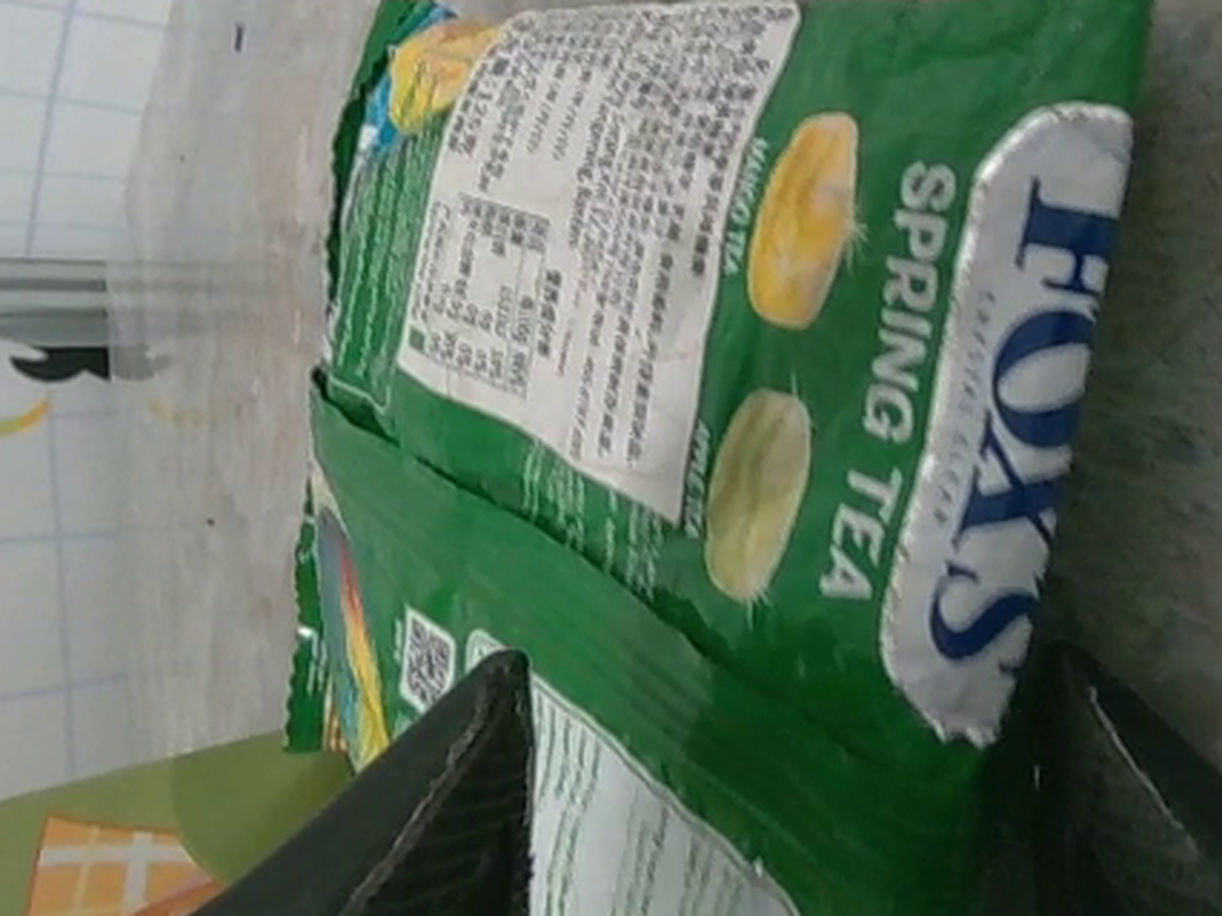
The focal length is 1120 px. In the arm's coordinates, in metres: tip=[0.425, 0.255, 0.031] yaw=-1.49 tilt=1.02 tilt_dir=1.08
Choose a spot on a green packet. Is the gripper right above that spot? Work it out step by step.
Green packet: pixel (725, 284)
Where the gripper would land: (787, 711)
Error right in the picture ≈ -0.005 m
Error up in the picture ≈ 0.037 m
Picture right, in the arm's axes = (cos(yaw), sin(yaw)) = (cos(-1.49), sin(-1.49)) = (0.081, -0.997)
Picture up, in the arm's axes = (-sin(yaw), cos(yaw)) = (0.997, 0.081)
Move = error right · picture right + error up · picture up = -0.005 · (0.081, -0.997) + 0.037 · (0.997, 0.081) = (0.036, 0.008) m
New position = tip + move = (0.425, 0.255) + (0.036, 0.008) = (0.461, 0.263) m
Distance to move = √(0.036² + 0.008²) = 0.037 m
Lined up (within 0.02 m)? 0.037 ≥ 0.02, so no
